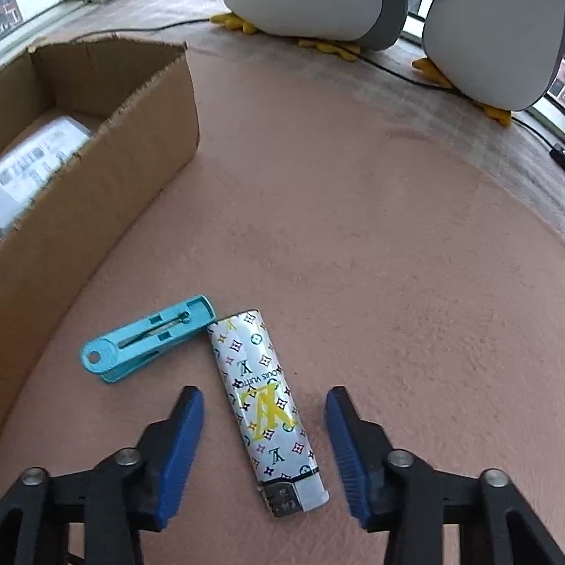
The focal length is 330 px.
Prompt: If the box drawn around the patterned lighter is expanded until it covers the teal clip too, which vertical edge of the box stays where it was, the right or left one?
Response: right

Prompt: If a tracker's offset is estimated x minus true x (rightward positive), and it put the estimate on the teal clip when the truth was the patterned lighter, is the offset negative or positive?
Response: negative

